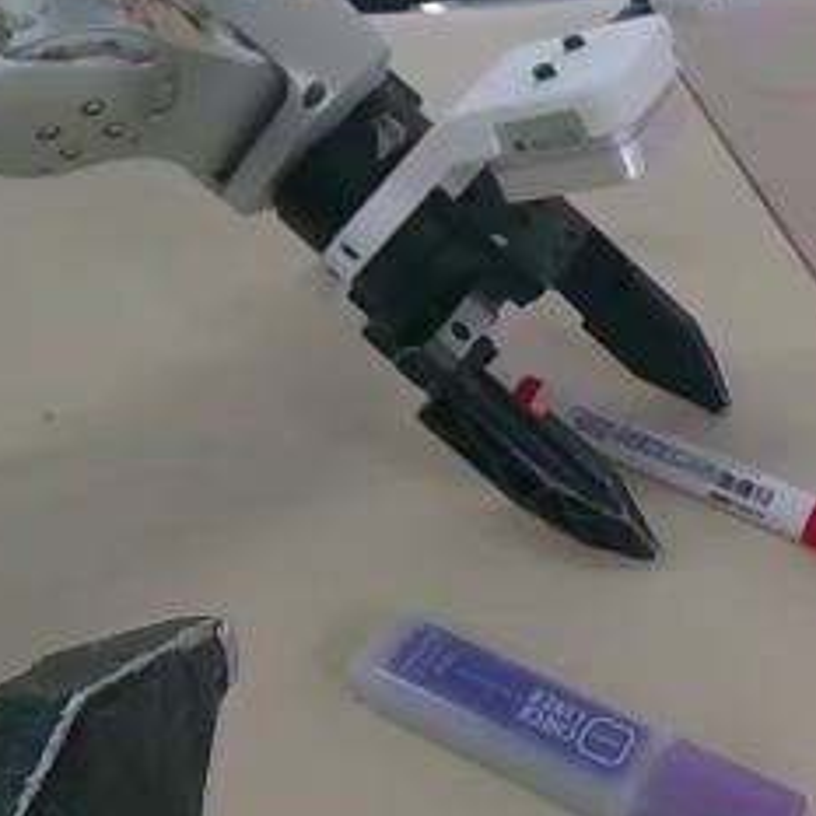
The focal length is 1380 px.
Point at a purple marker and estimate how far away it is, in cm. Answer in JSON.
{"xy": [649, 786], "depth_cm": 30.9}
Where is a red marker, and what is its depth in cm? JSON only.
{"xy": [807, 516], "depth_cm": 38.5}
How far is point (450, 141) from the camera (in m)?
0.341
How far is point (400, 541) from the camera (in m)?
0.376
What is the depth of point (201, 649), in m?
0.092
